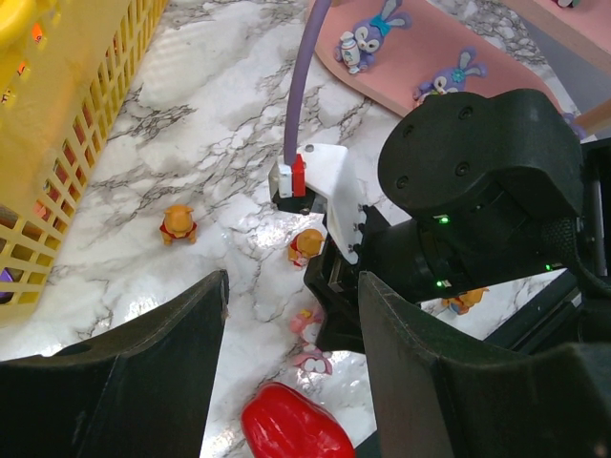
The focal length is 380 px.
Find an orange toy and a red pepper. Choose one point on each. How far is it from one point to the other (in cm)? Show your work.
Orange toy: at (179, 226), depth ≈ 31.7 cm
Red pepper: at (284, 425), depth ≈ 29.0 cm
Gap in the image plane ≈ 18.1 cm
Depth gap = 31.7 - 29.0 = 2.7 cm
Distance = sqrt(gap in the image plane^2 + depth gap^2) = sqrt(18.1^2 + 2.7^2) = 18.3 cm
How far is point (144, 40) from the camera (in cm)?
36.2
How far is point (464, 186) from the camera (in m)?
0.144
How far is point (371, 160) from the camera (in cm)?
44.5
